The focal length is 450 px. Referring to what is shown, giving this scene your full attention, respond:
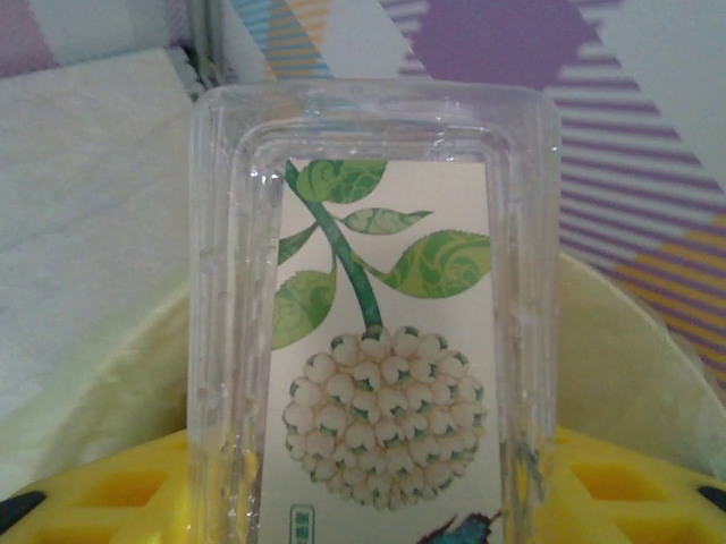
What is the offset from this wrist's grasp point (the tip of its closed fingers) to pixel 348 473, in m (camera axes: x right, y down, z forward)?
(-0.003, -0.008, -0.032)

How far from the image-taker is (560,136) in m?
0.206

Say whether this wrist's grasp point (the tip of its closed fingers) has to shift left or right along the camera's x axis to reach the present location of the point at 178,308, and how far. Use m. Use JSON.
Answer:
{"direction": "left", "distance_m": 0.058}

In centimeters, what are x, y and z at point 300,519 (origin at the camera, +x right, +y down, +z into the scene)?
(-0.8, 3.4, 6.1)

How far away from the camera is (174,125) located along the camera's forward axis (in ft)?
1.624

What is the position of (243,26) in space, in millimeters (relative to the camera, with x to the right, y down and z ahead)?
(-124, -268, 479)

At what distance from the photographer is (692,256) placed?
7.23 inches

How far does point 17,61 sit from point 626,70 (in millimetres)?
572

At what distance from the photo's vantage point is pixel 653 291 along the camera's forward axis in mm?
205

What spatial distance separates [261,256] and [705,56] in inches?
6.91

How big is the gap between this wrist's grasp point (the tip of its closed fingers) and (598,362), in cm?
16.0

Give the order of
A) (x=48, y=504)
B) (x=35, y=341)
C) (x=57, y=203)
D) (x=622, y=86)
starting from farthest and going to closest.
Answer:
1. (x=57, y=203)
2. (x=35, y=341)
3. (x=622, y=86)
4. (x=48, y=504)

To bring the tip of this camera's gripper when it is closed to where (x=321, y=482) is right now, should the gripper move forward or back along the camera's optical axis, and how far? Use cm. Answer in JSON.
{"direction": "back", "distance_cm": 3.2}

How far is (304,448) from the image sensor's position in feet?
0.204

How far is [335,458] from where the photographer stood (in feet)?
0.202

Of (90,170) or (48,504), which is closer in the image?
(48,504)

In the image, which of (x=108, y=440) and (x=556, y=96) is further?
(x=556, y=96)

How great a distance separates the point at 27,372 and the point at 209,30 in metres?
0.416

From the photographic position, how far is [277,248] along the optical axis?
0.223ft

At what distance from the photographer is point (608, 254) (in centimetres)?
21.7

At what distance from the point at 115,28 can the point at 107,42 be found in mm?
19

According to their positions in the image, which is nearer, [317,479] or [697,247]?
[317,479]

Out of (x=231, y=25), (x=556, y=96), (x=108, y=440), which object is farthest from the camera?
(x=231, y=25)

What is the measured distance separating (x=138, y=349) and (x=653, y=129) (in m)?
0.206

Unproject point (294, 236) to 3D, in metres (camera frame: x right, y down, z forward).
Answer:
(-0.010, -0.006, 0.068)

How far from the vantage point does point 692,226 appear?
0.587 ft
